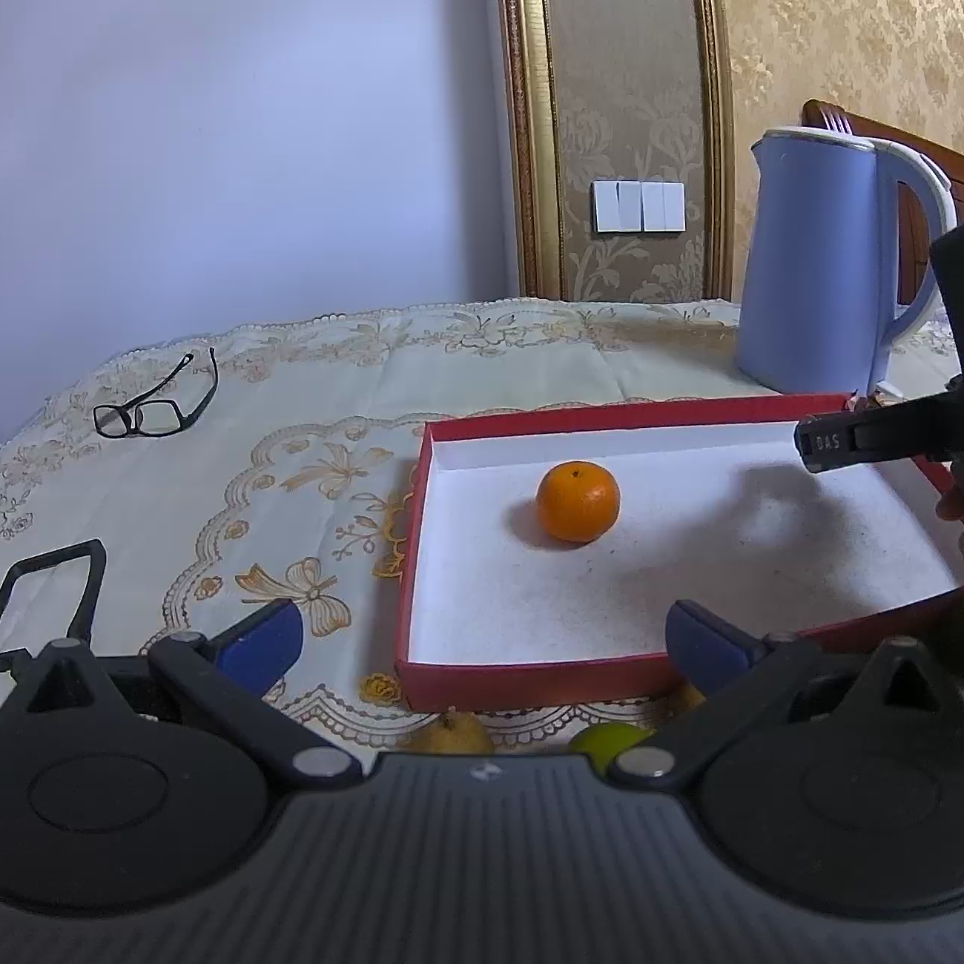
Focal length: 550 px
Operator: how wide the orange at (576, 493) is?
Robot: About 4.3 cm.
Operator: The orange at (576, 493) — depth?
Robot: About 27.4 cm.
